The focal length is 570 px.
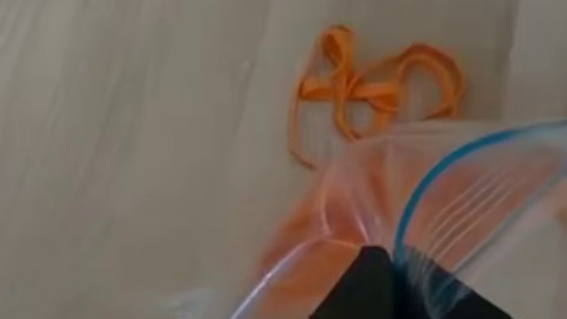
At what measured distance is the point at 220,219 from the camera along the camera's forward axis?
271 mm

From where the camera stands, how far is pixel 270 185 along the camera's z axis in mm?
275

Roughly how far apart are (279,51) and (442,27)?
0.290 ft

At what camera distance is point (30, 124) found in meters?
0.274

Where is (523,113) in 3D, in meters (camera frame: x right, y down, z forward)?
(0.127, -0.024, 0.290)

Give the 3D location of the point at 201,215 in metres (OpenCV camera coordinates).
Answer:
(-0.037, 0.026, 0.270)

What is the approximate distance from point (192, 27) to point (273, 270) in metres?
0.125

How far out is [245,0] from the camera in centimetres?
29.3

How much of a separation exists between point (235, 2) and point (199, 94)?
0.168 ft

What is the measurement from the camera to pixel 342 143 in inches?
11.05

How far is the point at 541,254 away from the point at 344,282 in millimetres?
227

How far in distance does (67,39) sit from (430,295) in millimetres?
249

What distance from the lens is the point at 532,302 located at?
271 millimetres

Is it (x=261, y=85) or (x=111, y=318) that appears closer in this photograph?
(x=111, y=318)

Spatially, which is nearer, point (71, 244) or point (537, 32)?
point (71, 244)

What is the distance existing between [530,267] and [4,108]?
0.263m

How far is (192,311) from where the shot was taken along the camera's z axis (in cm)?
26.1

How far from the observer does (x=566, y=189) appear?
0.925ft

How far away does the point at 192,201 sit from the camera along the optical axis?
27.1 cm

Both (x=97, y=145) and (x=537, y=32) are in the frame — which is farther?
(x=537, y=32)

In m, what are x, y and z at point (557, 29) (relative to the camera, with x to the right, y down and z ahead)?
(0.151, -0.072, 0.301)
